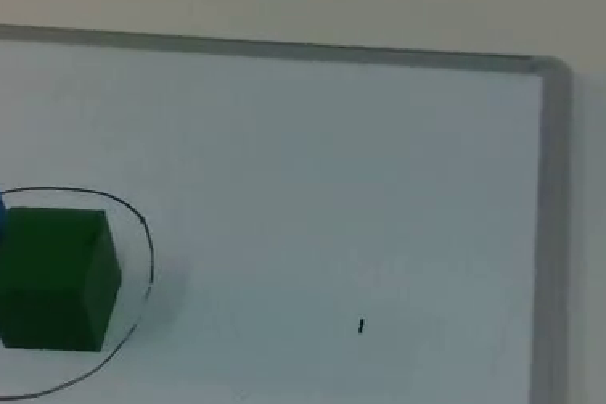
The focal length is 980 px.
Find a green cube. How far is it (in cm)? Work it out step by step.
Position in the image: (50, 274)
Endpoints: (46, 347), (52, 207)
Apparent size = √((52 − 46)² + (347 − 207)²) = 140 px
Actual size ≈ 6.8 cm
Depth = focal length × actual size / apparent size = 980 × 6.8 / 140 = 47.6 cm
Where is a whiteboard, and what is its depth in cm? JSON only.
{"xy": [322, 190], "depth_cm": 55.2}
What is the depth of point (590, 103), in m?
0.592
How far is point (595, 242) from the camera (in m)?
0.518
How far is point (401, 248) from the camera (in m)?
0.519
